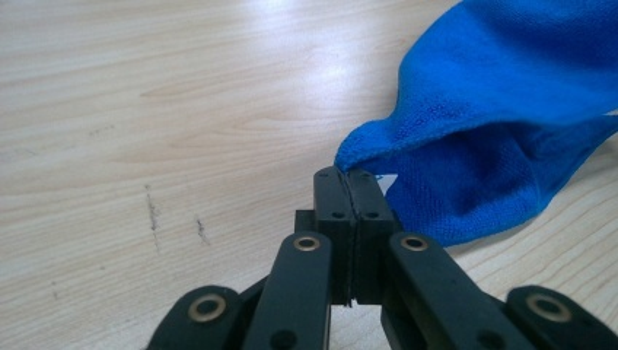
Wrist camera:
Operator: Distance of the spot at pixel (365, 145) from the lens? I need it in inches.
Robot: 5 in.
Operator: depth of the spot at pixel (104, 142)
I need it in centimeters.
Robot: 19 cm.
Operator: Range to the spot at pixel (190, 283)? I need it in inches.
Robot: 6 in.
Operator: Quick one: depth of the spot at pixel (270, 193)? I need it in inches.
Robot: 7 in.
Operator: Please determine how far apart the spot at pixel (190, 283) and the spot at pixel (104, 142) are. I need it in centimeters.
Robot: 11 cm.
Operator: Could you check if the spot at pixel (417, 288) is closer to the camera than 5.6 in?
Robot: Yes.
